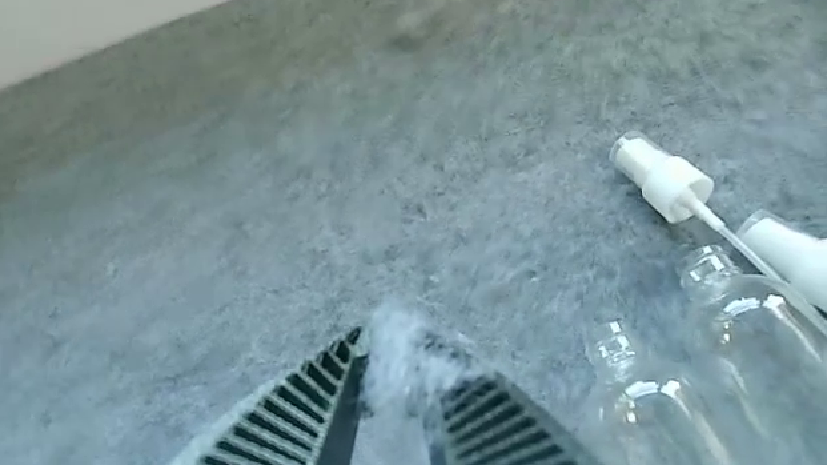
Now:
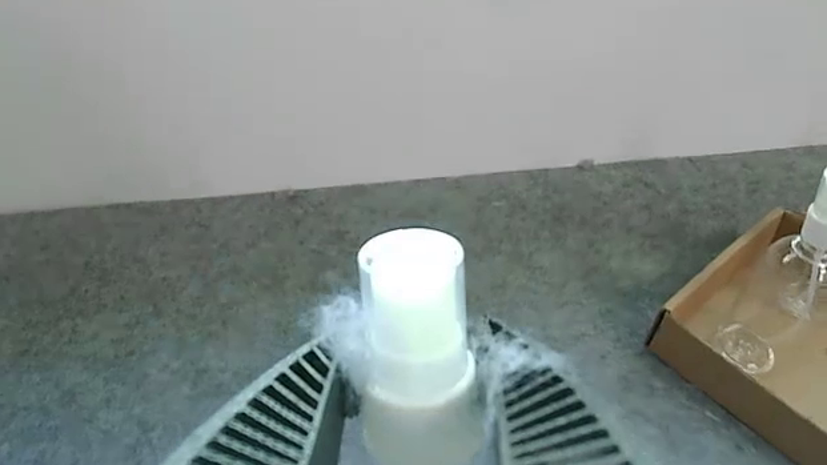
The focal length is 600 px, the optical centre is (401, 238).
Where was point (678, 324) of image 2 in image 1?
out of view
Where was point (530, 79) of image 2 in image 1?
out of view
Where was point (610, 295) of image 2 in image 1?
out of view
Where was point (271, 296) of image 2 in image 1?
[342, 69]
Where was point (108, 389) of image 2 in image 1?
[192, 199]
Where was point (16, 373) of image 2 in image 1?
[103, 203]
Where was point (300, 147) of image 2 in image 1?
out of view
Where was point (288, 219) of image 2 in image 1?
out of view
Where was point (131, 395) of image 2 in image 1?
[216, 199]
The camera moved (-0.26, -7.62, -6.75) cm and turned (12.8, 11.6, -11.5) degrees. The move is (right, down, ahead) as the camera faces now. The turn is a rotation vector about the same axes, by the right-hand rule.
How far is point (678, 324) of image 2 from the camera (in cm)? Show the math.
In image 1: out of view, so can't triangulate
Depth by eye: about 36.7 cm
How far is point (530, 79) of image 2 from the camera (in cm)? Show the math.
In image 1: out of view, so can't triangulate
Depth by eye: about 47.3 cm
